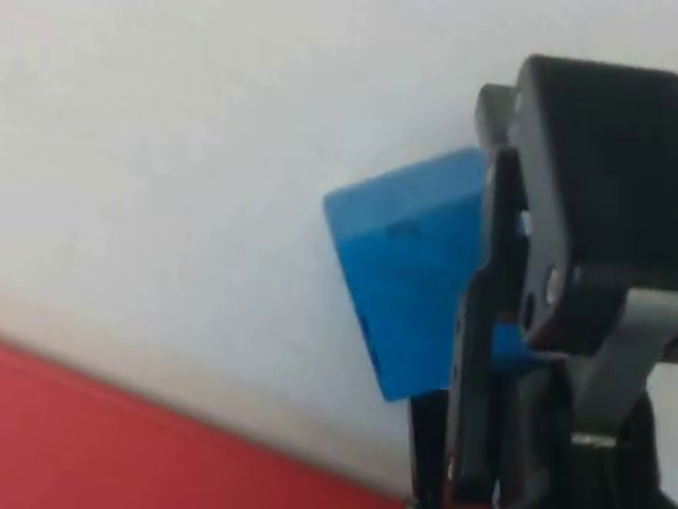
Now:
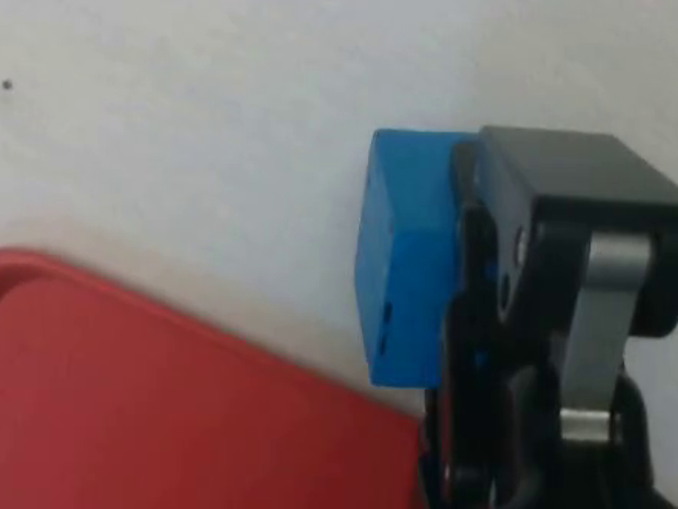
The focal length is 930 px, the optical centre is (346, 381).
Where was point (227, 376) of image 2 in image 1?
[125, 433]
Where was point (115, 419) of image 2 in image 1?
[0, 484]
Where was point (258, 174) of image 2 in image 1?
[145, 210]
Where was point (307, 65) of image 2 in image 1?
[193, 89]
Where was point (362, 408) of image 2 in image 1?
[277, 462]
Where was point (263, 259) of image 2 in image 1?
[156, 304]
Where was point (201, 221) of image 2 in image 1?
[84, 264]
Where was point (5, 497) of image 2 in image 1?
out of view
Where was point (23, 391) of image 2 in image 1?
out of view
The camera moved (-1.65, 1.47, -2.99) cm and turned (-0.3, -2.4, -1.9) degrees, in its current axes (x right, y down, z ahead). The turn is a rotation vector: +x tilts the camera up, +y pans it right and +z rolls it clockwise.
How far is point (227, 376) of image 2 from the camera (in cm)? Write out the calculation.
Same point in image 1: (125, 433)
Lens distortion: small
Corrected for the turn = (125, 433) rotated by (0.3, 2.4, 1.9) degrees = (164, 421)
Shift in x = 164 - 227 = -63 px
Pixels from centre = 164 - 346 = -182 px
Depth = (focal length * move right - pixels from centre * move ahead) / shift = (930 * (-1.65) - (-182) * (-2.99)) / (-63) = (-1534.5 - 544.18) / (-63) = -2078.68 / (-63) = 33.0 cm
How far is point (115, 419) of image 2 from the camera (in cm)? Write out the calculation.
Same point in image 1: (0, 484)
Lens distortion: small
Corrected for the turn = (0, 484) rotated by (0.3, 2.4, 1.9) degrees = (41, 467)
Shift in x = 41 - 115 = -74 px
Pixels from centre = 41 - 346 = -305 px
Depth = (focal length * move right - pixels from centre * move ahead) / shift = (930 * (-1.65) - (-305) * (-2.99)) / (-74) = (-1534.5 - 911.95) / (-74) = -2446.45 / (-74) = 33.1 cm
